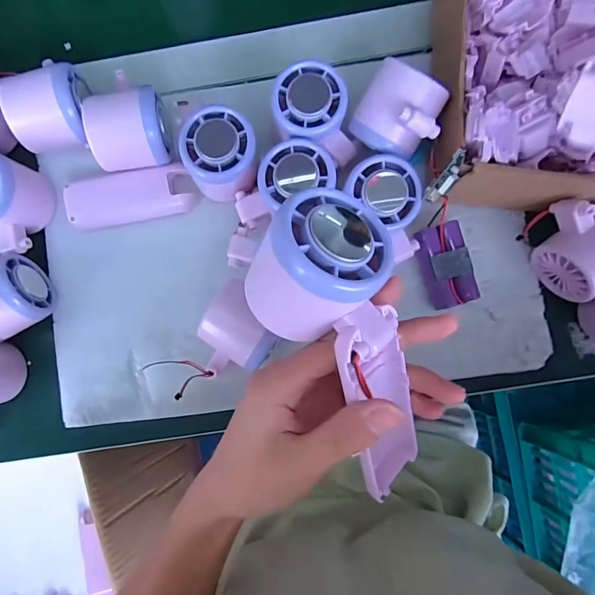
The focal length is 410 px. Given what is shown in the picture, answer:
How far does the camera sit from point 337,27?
393 millimetres

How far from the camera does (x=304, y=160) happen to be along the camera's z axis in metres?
0.303

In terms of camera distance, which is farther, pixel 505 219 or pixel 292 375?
pixel 505 219

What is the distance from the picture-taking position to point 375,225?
19.6 cm

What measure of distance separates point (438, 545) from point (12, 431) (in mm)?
383

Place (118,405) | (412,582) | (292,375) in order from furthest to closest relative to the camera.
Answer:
(118,405) → (412,582) → (292,375)

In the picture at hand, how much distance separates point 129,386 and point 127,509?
0.197 metres

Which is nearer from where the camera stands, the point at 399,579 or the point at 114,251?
the point at 399,579

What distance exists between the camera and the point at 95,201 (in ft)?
1.095

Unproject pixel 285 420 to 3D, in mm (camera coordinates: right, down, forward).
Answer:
(-7, 64, 209)

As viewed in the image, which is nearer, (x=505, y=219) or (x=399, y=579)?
(x=399, y=579)

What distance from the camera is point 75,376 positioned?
0.332 m

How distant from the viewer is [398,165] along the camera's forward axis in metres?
0.309

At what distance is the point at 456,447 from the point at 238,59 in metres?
0.439

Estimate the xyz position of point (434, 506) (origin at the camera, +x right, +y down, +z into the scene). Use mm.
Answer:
(131, 204, 401)

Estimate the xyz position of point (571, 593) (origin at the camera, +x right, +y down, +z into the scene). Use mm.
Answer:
(216, 236, 334)

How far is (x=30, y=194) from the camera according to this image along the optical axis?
0.336 meters

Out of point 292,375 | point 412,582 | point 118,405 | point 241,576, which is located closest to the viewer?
point 292,375

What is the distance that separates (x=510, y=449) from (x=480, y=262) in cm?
48.7

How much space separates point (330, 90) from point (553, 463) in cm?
62.5

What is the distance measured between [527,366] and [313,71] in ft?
0.928

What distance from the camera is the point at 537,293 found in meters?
0.361

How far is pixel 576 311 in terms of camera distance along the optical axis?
365 mm
